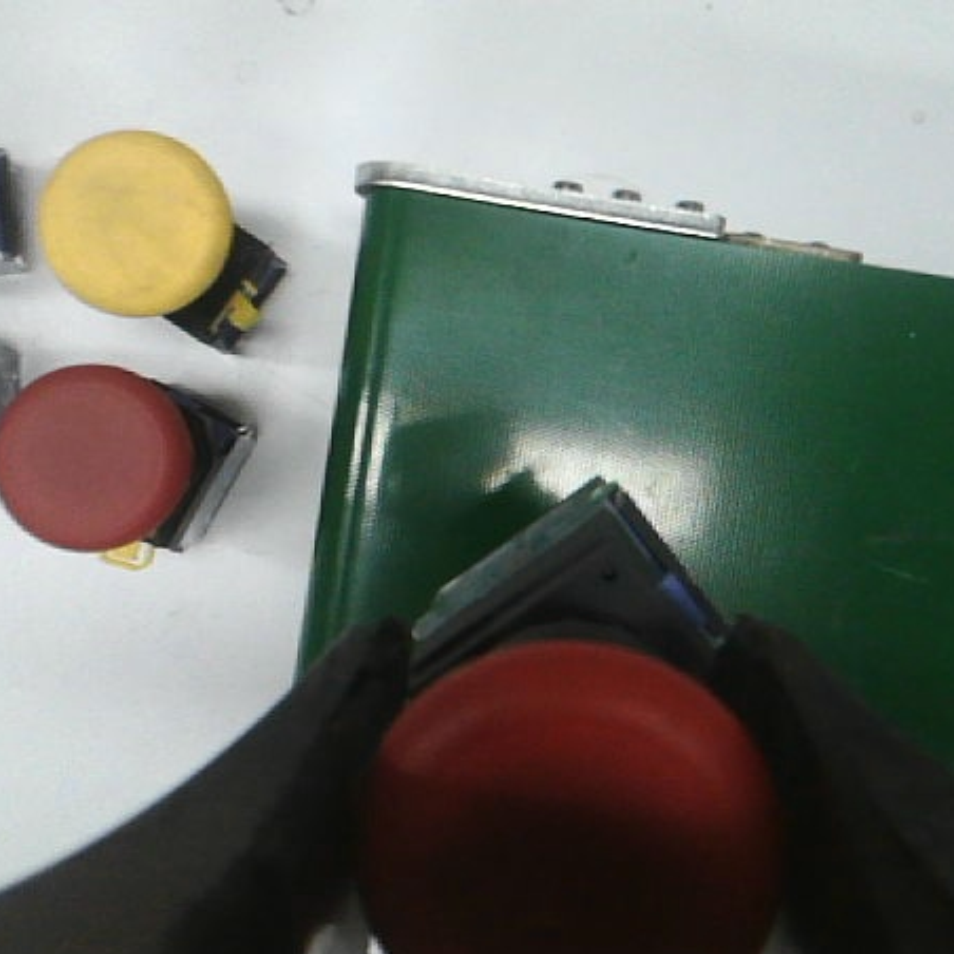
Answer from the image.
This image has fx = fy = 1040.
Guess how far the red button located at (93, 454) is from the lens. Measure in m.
0.211 m
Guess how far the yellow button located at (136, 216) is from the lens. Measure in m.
0.212 m
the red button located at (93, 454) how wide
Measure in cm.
3.8 cm
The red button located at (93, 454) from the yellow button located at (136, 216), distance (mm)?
49 mm
